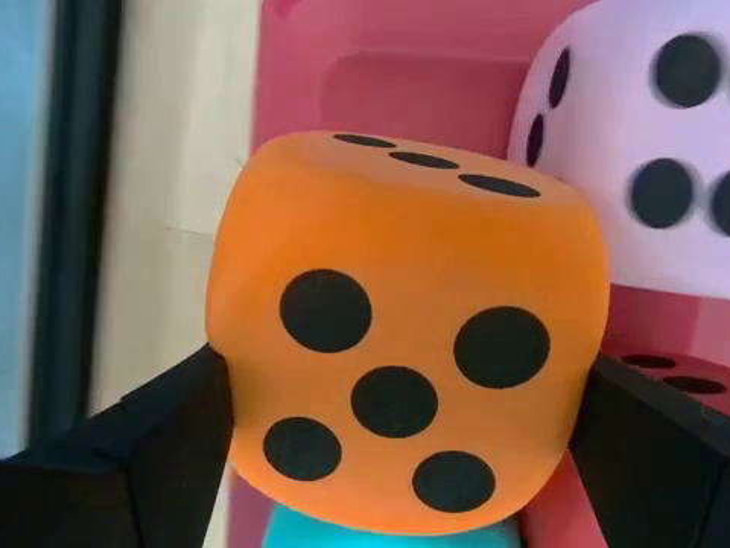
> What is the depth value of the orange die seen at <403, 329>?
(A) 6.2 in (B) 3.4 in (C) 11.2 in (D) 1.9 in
(B) 3.4 in
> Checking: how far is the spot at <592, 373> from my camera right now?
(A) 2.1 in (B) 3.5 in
(B) 3.5 in
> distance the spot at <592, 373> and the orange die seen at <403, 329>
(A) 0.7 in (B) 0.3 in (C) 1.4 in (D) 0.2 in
(C) 1.4 in
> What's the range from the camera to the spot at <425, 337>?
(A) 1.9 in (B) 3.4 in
(B) 3.4 in
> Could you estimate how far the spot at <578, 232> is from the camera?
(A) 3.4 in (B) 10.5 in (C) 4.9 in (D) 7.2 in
(A) 3.4 in
